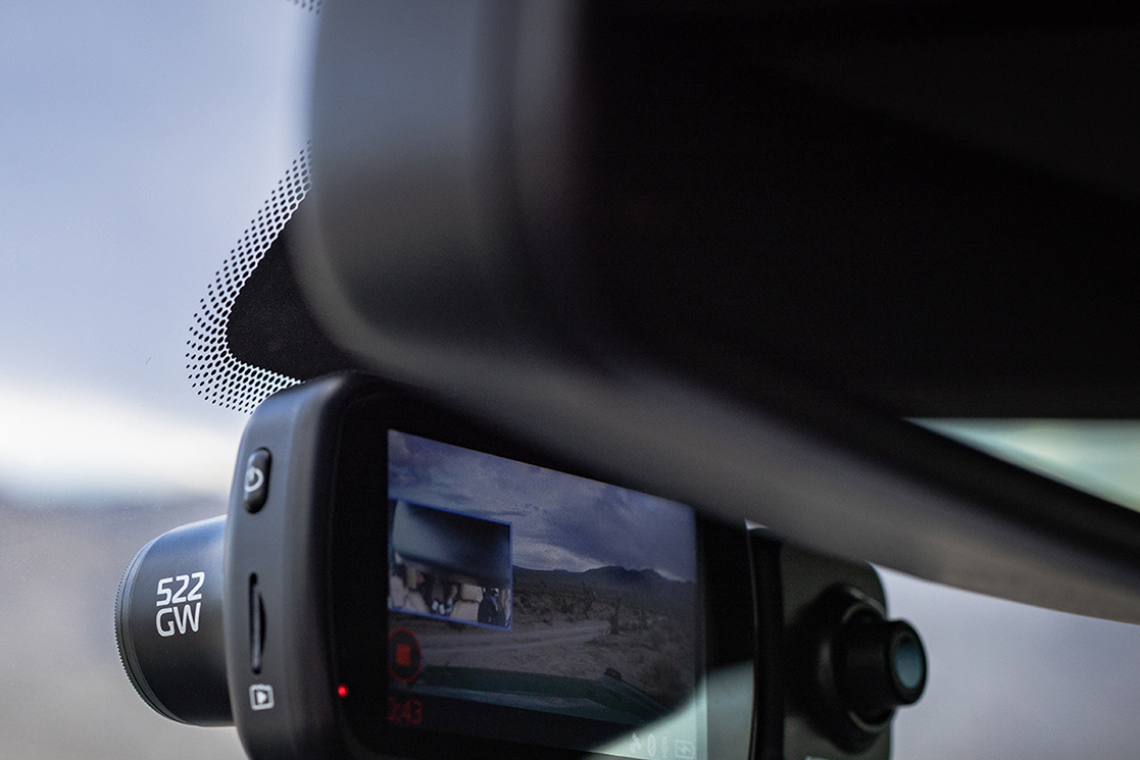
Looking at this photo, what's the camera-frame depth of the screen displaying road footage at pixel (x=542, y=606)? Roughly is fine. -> 26 centimetres
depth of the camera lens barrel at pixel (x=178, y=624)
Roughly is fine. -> 26 centimetres
